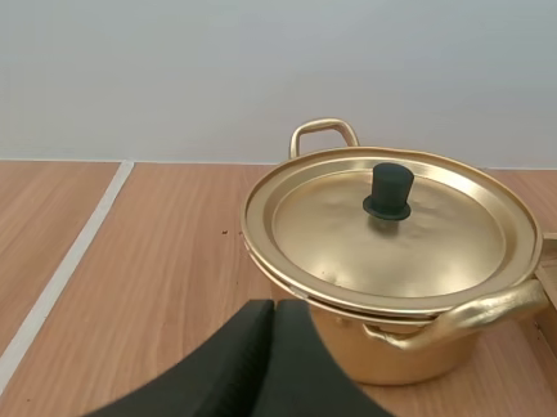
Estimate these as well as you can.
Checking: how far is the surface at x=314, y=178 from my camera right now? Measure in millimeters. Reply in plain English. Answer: Somewhere near 333 mm.
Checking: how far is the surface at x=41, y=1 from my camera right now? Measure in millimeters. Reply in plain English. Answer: Somewhere near 422 mm.
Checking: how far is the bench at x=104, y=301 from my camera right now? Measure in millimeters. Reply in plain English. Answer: Somewhere near 333 mm.
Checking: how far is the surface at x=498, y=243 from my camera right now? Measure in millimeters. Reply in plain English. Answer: Somewhere near 262 mm.
